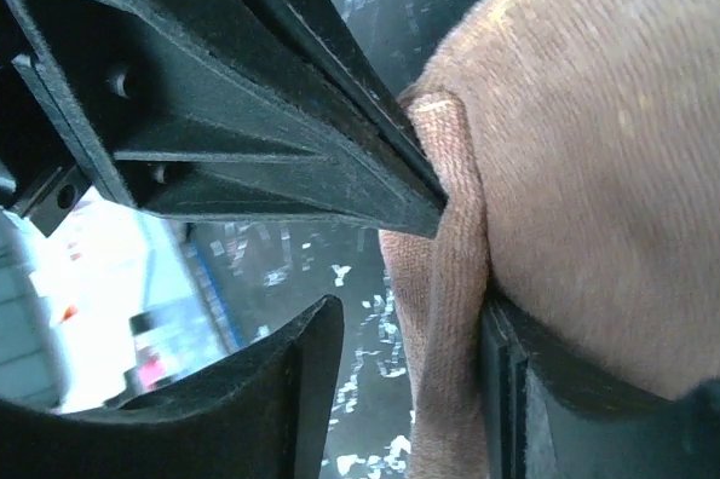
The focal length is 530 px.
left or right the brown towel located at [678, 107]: right
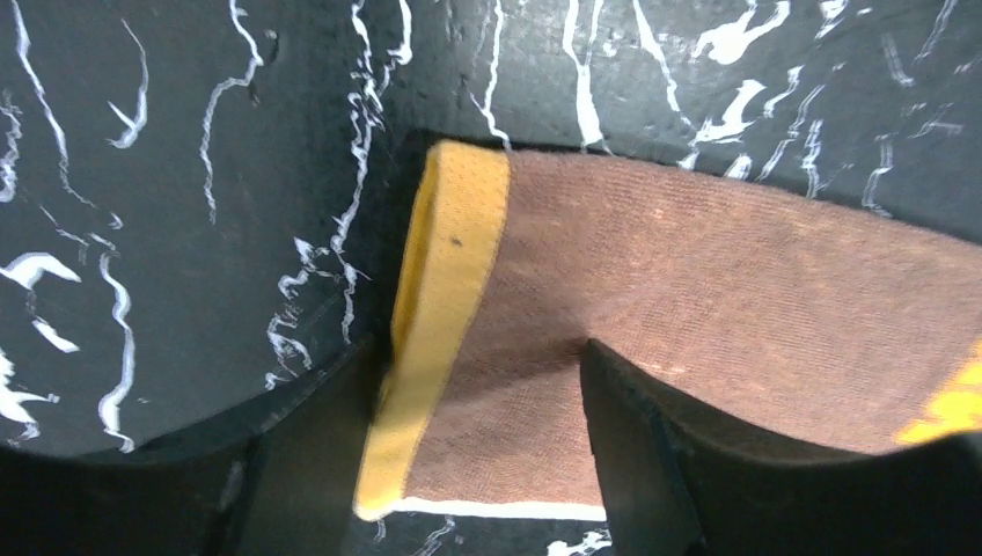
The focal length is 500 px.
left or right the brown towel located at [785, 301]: right
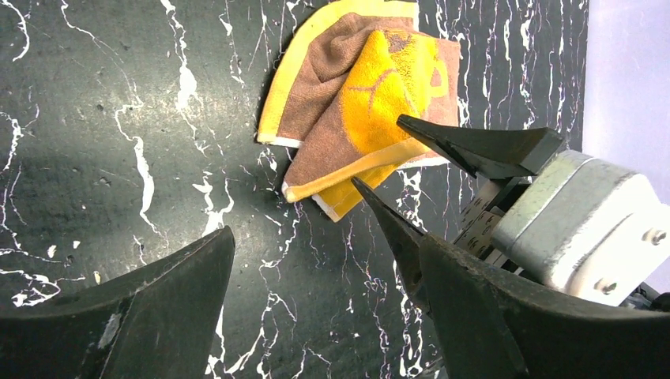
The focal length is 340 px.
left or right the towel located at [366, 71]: right
